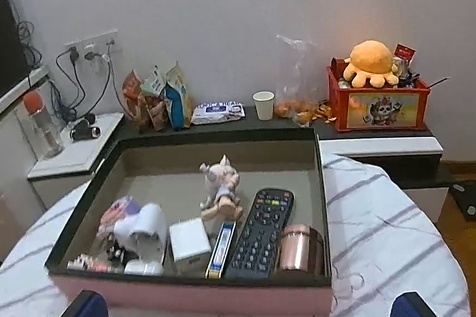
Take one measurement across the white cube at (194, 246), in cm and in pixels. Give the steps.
Actual size ≈ 4.1 cm
Endpoints: (172, 251), (210, 244)
Size in the image = sqrt((210 - 172)^2 + (251 - 244)^2) = 39 px
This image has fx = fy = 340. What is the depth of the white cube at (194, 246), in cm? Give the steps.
Distance from the camera = focal length * actual size / size in the image = 340 * 4.1 / 39 = 35.7 cm
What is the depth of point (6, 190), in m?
0.969
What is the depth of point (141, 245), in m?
0.347
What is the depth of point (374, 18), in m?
1.041
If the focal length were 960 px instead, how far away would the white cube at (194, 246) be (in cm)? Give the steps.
Distance from the camera = focal length * actual size / size in the image = 960 * 4.1 / 39 = 100.9 cm
